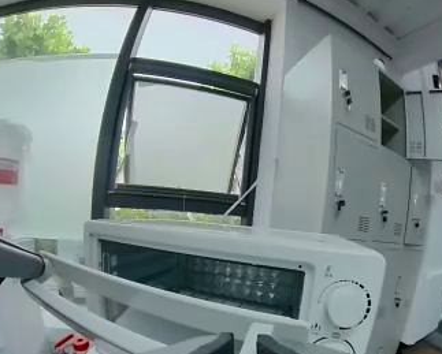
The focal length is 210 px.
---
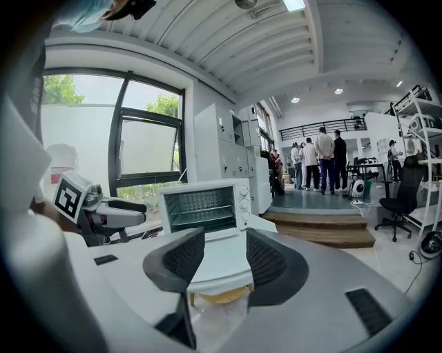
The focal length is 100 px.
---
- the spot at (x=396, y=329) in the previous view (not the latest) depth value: 0.74m
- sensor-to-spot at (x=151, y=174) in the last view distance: 1.13m
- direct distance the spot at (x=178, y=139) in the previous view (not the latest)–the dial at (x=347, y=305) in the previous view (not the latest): 1.43m
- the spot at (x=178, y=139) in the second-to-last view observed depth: 1.46m
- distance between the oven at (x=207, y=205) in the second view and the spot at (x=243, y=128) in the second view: 1.29m
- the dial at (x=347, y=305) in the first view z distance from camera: 0.14m
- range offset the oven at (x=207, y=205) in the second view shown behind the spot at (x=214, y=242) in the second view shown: 0.27m
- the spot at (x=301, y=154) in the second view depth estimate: 2.87m
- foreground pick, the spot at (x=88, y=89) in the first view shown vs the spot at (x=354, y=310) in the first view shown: the spot at (x=354, y=310) in the first view shown
